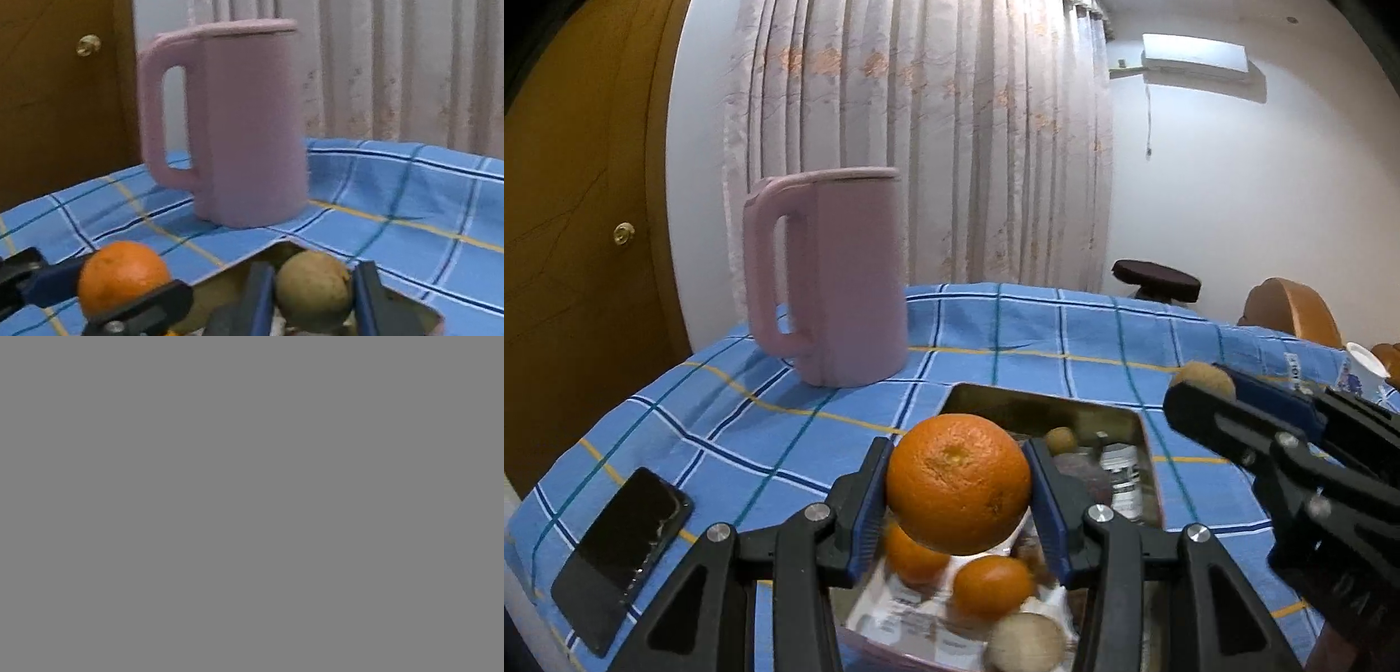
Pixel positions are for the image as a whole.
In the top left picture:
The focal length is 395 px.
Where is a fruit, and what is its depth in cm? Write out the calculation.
Position in the image: (314, 291)
Endpoints: (314, 250), (314, 330)
Size in pixels = 330 - 250 = 80 px
Physical size ≈ 2.4 cm
Depth = focal length · physical size / size in pixels = 395 · 2.4 / 80 = 11.8 cm
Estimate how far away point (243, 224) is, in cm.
42.1
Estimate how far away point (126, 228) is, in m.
0.401
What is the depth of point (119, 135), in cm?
101.3
